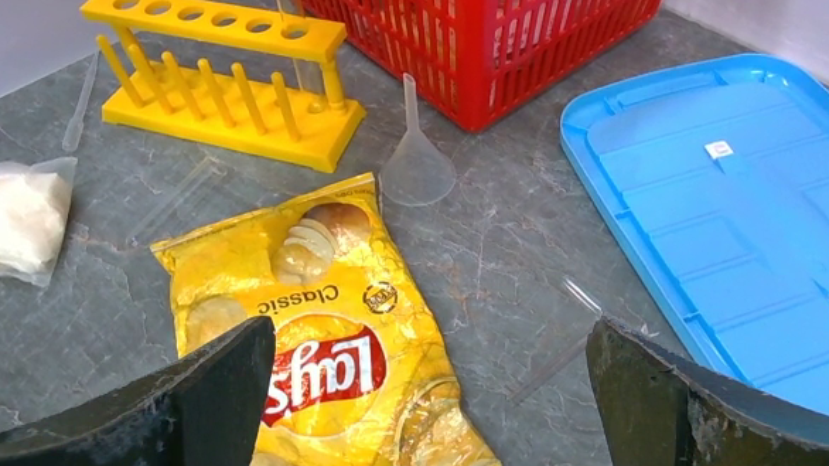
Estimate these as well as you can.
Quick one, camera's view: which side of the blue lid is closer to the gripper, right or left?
left
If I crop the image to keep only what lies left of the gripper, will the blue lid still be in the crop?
no
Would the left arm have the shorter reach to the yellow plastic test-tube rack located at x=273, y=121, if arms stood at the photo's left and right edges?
yes
